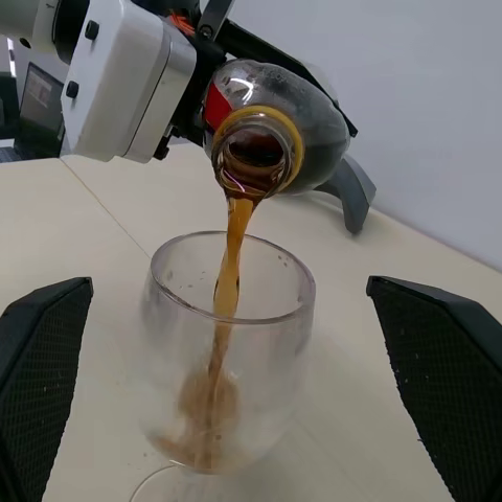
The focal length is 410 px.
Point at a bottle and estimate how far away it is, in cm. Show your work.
Location: (276, 136)
Edge pixels: (276, 66), (276, 191)
Size in pixels = 191 - 66 = 125 px
True size: about 4.3 cm
Depth = focal length * true size / size in pixels = 410 * 4.3 / 125 = 14.1 cm
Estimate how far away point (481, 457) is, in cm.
6.5
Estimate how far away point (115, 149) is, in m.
0.15
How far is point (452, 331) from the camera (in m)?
0.07
